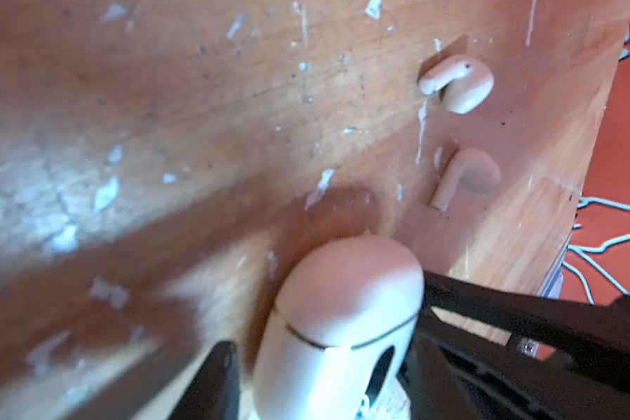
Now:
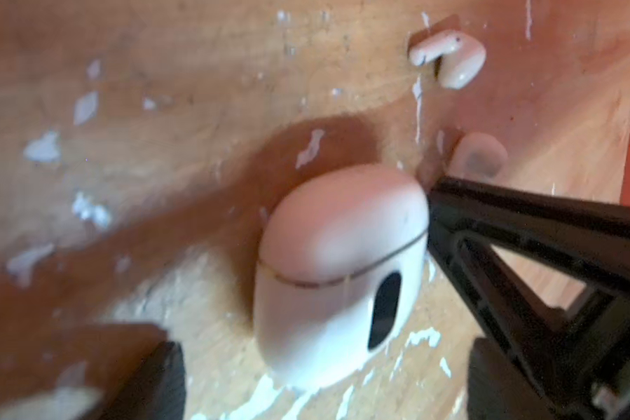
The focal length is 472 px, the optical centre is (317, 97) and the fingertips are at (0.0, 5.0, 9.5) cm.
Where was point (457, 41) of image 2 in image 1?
[466, 68]
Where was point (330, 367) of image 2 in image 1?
out of view
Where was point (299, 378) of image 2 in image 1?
out of view
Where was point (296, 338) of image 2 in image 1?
[298, 394]
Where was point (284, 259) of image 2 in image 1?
[295, 312]
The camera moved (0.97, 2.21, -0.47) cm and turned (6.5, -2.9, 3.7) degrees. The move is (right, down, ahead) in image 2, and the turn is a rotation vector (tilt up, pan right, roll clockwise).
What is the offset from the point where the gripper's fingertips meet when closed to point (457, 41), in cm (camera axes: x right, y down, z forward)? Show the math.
Same point in image 1: (466, 68)
Lens distortion: small
With the camera's turn undone = (466, 68) rotated by (-6.5, 2.9, -3.7) degrees = (492, 111)
Parallax in y = 111 - 41 = 70 px
Pixels from centre = 111 - 97 = 14 px
Depth = (focal length * move down - pixels from centre * move ahead) / parallax = (472 * 2.21 - 14 * (-0.47)) / 70 = (1043.12 - (-6.58)) / 70 = 1049.7 / 70 = 15.0 cm
Right of the camera = (x - centre x) * depth / focal length = (457 - 317) * 15.0 / 472 = 4.4 cm
Down from the camera = (y - centre y) * depth / focal length = (41 - 97) * 15.0 / 472 = -1.8 cm
Offset = (right, down, depth) - fingertips = (4.4, -1.8, 15.0) - (0.0, 5.0, 9.5) = (4.4, -6.8, 5.5) cm
If I closed now, would that point be between the fingertips? no
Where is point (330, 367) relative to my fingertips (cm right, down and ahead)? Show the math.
Same point in image 1: out of view, so can't triangulate
Depth by eye: about 10.3 cm
Right of the camera: about 0.3 cm
Down from the camera: about 5.5 cm
Offset = (right, down, depth) - fingertips = (0.3, 5.5, 10.3) - (0.0, 5.0, 9.5) = (0.3, 0.5, 0.8) cm
If I closed now, would that point be between the fingertips? yes
